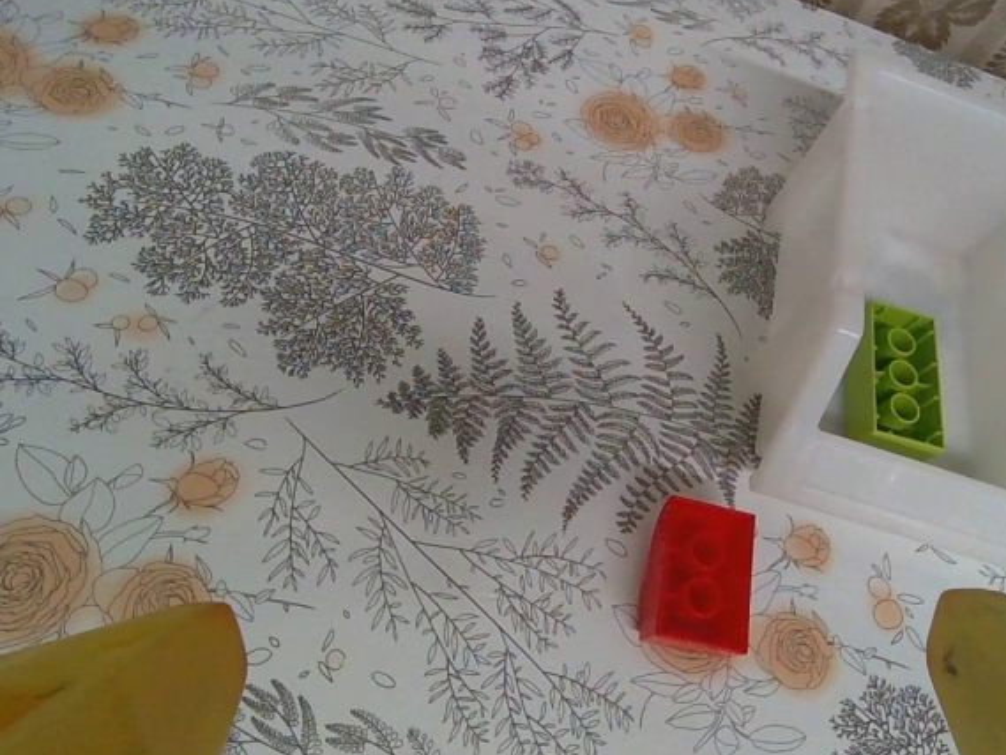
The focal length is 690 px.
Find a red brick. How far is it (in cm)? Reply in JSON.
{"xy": [693, 573], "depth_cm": 23.3}
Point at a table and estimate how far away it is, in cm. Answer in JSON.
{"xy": [356, 308], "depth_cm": 27.3}
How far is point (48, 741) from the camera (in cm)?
6.3
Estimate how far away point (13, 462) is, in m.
0.22
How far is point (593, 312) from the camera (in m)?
0.29
